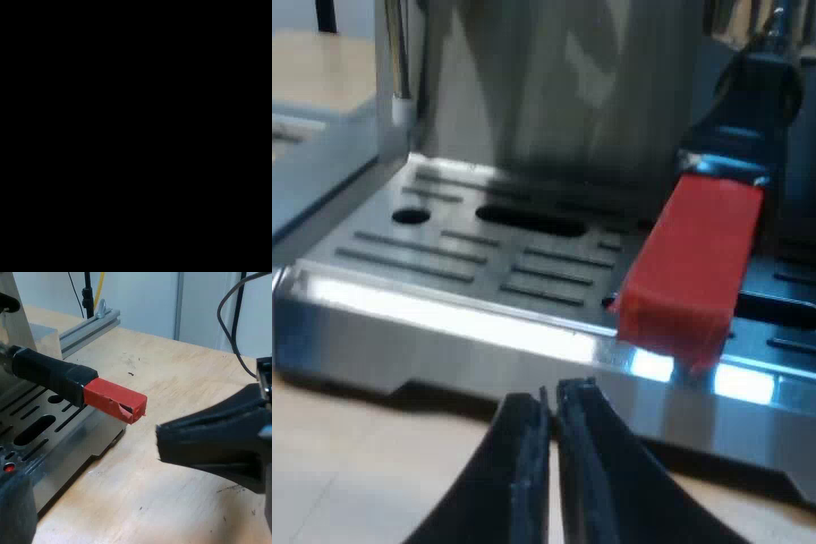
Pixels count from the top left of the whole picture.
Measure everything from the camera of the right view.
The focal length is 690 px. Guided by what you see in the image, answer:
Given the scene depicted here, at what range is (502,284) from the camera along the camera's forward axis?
11.58 inches

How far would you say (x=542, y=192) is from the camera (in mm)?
365

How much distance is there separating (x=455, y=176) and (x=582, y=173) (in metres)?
0.07

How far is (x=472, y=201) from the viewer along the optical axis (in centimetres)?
35.5

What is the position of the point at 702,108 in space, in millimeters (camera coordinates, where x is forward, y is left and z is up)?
(332, -75, 78)

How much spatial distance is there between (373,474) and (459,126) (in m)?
0.19

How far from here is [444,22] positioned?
34.9 cm

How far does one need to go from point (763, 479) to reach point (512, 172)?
0.654ft

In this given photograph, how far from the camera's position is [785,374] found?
0.832ft

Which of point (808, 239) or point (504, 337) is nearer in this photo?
point (504, 337)

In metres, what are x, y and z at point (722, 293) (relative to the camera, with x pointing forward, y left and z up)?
(0.131, -0.034, -0.004)

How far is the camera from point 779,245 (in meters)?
0.33

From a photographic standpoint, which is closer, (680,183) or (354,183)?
(680,183)

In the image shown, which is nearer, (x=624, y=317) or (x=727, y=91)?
(x=624, y=317)

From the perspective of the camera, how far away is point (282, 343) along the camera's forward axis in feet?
0.99

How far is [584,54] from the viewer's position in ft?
1.10

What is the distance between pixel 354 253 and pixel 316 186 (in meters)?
0.08

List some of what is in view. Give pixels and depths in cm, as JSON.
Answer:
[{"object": "espresso machine", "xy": [599, 90], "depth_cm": 34.3}]
